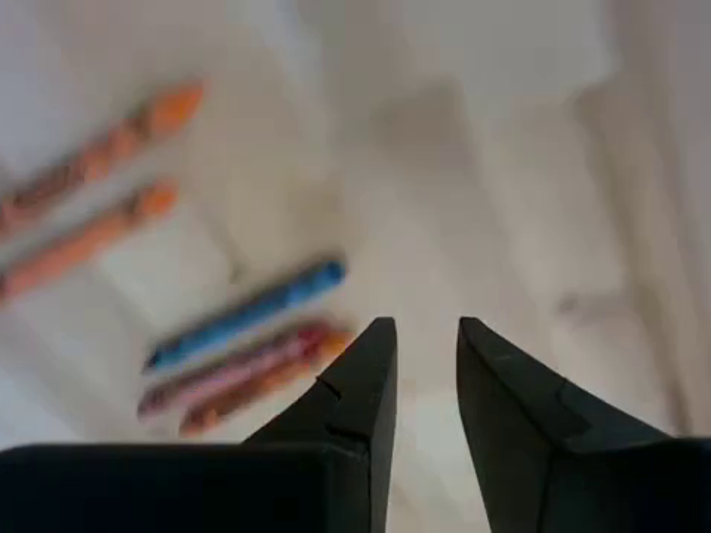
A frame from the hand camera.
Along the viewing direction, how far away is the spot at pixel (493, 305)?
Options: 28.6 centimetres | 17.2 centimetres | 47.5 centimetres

17.2 centimetres

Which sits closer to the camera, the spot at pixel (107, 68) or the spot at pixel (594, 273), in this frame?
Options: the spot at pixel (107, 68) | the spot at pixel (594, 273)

the spot at pixel (107, 68)

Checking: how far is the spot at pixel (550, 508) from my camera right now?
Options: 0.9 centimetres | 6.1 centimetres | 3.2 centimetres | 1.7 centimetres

6.1 centimetres

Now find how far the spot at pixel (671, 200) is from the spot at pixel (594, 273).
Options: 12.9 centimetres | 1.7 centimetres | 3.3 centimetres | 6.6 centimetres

3.3 centimetres

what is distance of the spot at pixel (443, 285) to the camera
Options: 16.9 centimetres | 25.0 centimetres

16.9 centimetres

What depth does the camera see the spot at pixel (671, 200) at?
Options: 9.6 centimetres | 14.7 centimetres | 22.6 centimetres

14.7 centimetres

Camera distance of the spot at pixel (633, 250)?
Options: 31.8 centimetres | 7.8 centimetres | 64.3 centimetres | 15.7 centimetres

15.7 centimetres

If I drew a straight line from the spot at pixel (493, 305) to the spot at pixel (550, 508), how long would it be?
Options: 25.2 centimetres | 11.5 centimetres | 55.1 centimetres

11.5 centimetres

